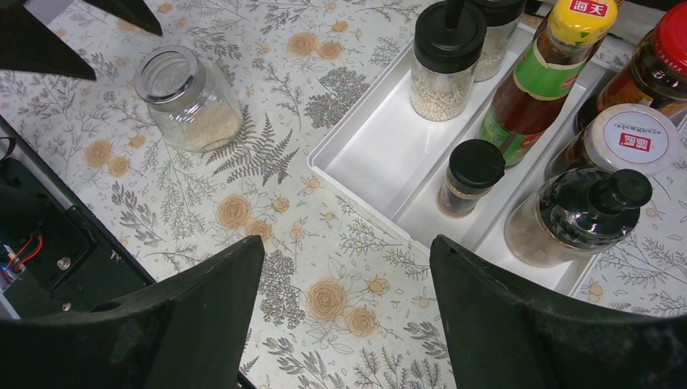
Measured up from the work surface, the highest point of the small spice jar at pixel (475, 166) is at 0.11 m.
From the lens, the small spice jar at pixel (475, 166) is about 0.27 m away.
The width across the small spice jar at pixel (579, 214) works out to 0.06 m.
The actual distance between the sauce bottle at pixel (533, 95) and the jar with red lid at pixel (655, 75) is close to 0.10 m.
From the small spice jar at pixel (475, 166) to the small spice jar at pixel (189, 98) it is 0.28 m.
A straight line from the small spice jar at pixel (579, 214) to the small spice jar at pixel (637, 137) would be 0.09 m long.
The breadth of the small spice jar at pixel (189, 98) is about 0.08 m.
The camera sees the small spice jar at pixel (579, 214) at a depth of 0.24 m.
